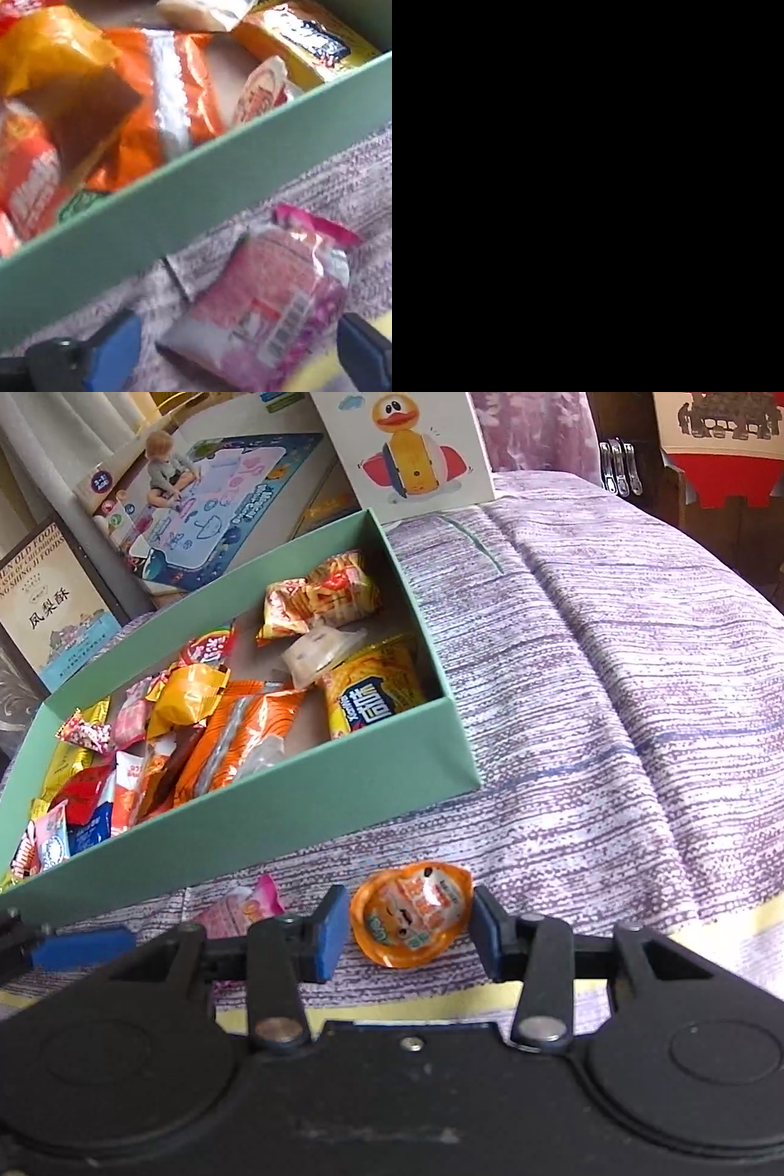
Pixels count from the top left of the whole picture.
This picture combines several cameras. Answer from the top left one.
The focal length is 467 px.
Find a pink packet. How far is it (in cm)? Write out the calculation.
Position in the image: (268, 306)
Opposite edges: (221, 270), (316, 345)
Apparent span = sqrt((316 - 221)**2 + (345 - 270)**2) = 121 px
True span ~ 4.8 cm
Depth = focal length * true span / apparent span = 467 * 4.8 / 121 = 18.5 cm
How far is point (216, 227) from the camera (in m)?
0.20
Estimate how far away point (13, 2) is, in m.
0.26
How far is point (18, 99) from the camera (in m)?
0.22
